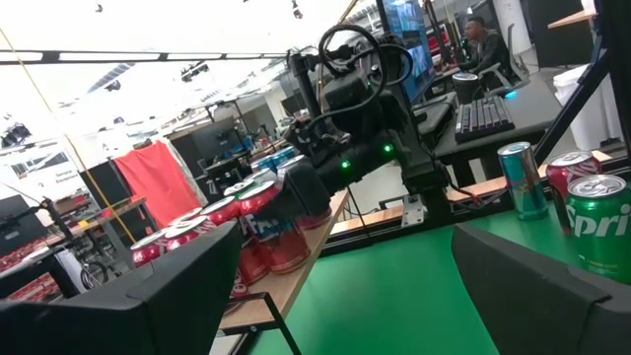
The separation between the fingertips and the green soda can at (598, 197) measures 395 mm.
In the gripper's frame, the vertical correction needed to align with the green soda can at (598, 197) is 85 mm down.
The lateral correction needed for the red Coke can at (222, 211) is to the left.
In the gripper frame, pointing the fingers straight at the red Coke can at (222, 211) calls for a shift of 142 mm left and 133 mm down.
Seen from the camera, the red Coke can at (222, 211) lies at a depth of 436 mm.
